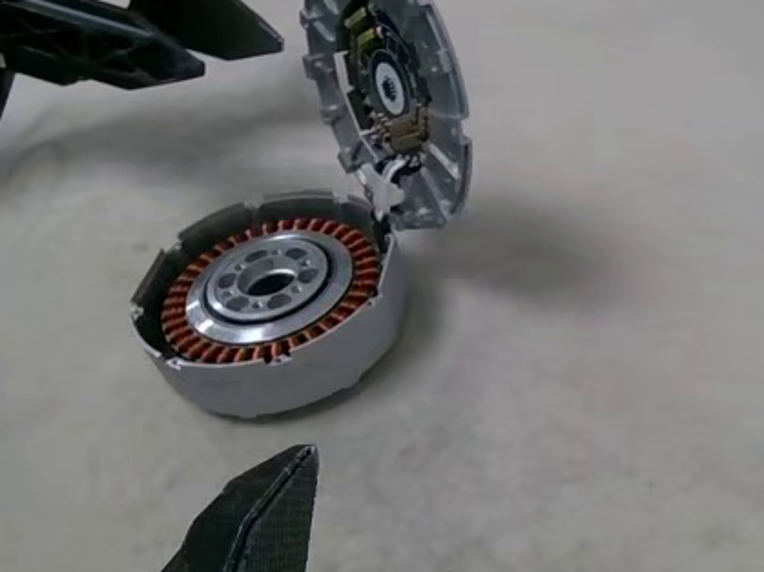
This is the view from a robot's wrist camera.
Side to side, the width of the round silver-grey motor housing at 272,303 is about 7.7cm.
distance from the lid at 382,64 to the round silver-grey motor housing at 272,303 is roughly 7.5cm
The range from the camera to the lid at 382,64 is 20.0cm.
